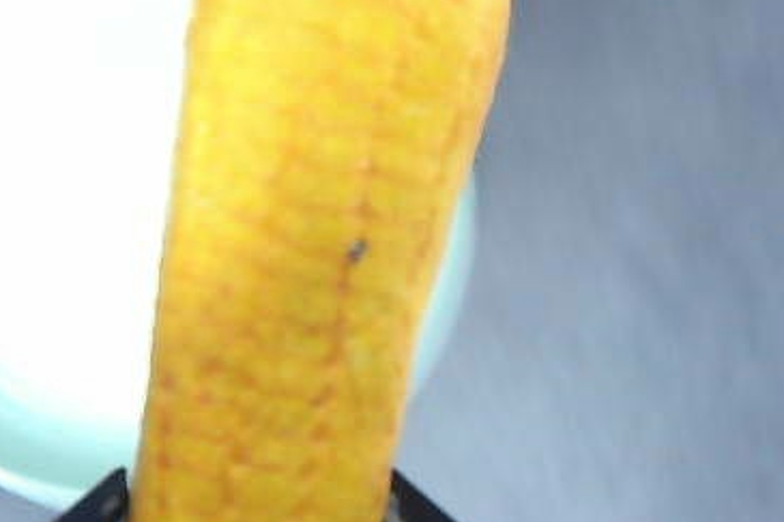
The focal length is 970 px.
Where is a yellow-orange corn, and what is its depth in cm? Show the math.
Location: (346, 41)
Opposite edges: (157, 323), (408, 374)
Span in pixels = √((408 - 157)² + (374 - 323)²) = 256 px
Actual span ≈ 2.8 cm
Distance from the camera = focal length × actual span / span in pixels = 970 × 2.8 / 256 = 10.6 cm
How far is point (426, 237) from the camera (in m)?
0.10
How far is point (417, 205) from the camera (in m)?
0.10
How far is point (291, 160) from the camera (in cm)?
9.9
